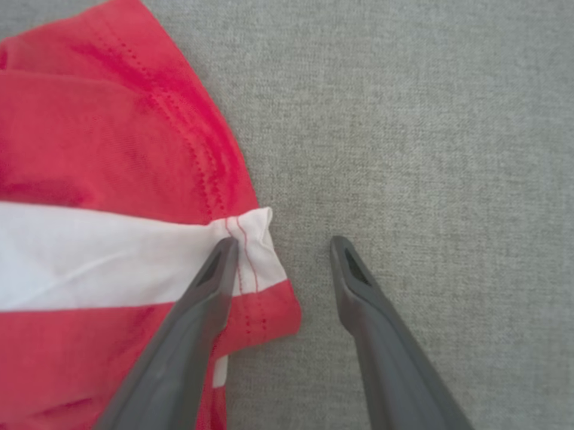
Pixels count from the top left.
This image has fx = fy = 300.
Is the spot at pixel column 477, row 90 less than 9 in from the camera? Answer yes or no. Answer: Yes.
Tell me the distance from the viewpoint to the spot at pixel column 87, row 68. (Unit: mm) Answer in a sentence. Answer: From the viewpoint of this photo, the spot at pixel column 87, row 68 is 112 mm away.
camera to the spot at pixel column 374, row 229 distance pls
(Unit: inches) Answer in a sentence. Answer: Along the camera's viewing axis, the spot at pixel column 374, row 229 is 4.2 in out.
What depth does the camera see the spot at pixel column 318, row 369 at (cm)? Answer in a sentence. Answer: The range from the camera to the spot at pixel column 318, row 369 is 9.9 cm.
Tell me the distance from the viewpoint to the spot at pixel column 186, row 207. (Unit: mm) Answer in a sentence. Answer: The camera is separated from the spot at pixel column 186, row 207 by 108 mm.
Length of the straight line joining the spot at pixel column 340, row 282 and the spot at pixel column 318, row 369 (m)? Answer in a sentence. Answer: Going straight from the spot at pixel column 340, row 282 to the spot at pixel column 318, row 369 covers 0.037 m.
